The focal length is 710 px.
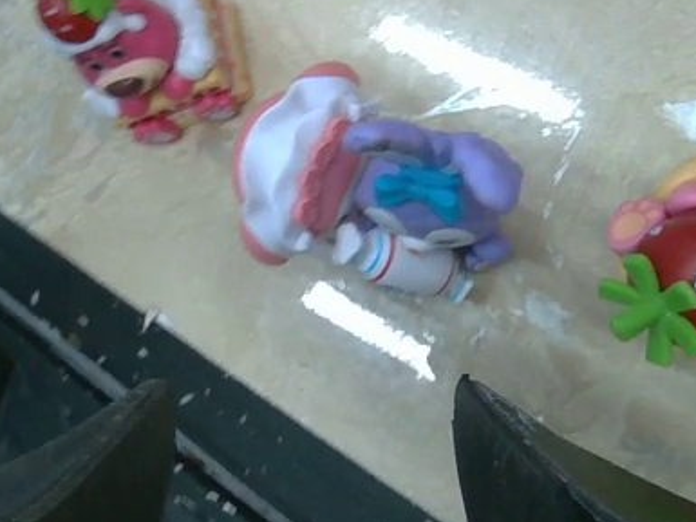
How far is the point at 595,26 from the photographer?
0.696ft

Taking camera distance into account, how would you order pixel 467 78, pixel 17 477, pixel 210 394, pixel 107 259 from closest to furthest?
1. pixel 17 477
2. pixel 467 78
3. pixel 210 394
4. pixel 107 259

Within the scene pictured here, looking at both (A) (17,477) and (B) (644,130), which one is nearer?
(A) (17,477)

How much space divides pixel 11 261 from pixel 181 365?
0.333 ft

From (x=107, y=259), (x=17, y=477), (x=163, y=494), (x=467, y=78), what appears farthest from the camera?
(x=107, y=259)

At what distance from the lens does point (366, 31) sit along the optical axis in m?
0.24

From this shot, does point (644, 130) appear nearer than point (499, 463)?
No

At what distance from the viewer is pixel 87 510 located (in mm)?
92

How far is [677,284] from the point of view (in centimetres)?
14.6

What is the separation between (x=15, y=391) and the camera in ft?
0.95

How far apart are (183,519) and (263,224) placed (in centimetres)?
12.9

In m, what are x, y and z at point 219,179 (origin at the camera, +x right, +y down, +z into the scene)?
(-0.047, -0.029, 0.261)

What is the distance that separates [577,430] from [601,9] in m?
0.12

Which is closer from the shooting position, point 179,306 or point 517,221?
point 517,221

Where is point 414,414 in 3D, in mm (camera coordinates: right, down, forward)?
(21, 49, 226)

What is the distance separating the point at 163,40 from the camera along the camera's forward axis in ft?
0.74

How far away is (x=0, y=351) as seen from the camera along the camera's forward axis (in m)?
0.29

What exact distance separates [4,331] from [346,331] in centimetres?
15.7

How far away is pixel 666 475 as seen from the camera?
0.643ft

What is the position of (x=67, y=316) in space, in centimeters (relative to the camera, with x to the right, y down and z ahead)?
(-11.6, 2.3, 28.9)

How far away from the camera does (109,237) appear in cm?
28.1

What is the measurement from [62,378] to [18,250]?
0.06m
